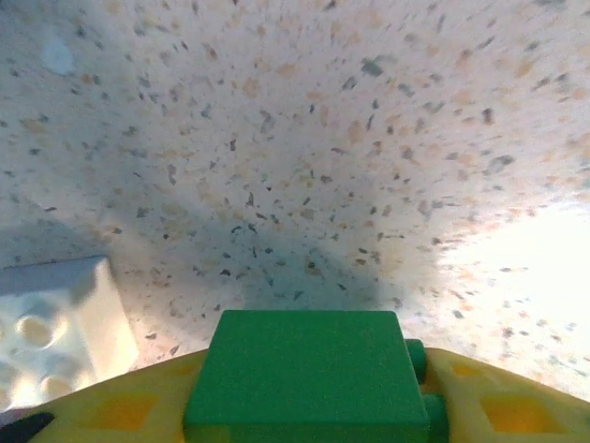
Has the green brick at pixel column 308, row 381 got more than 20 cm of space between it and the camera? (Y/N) N
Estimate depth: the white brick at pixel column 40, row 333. 9.8 cm or so.
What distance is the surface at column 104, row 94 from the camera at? Looks like 10.0 cm.
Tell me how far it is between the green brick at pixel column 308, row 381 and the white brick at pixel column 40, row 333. approx 6.6 cm
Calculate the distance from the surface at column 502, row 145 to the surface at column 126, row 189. Straight line: 9.3 cm.
